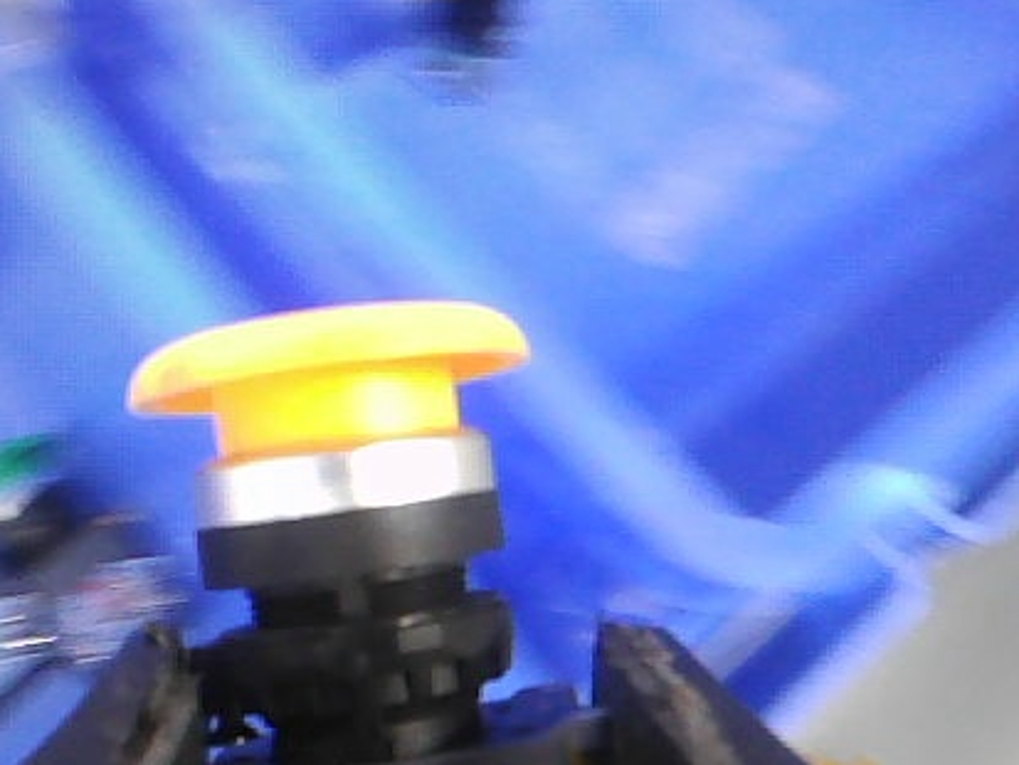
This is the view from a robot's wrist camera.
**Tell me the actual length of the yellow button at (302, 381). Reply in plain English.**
My estimate is 35 mm.

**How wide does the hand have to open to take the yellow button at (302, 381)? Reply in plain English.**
Somewhere near 11 mm.

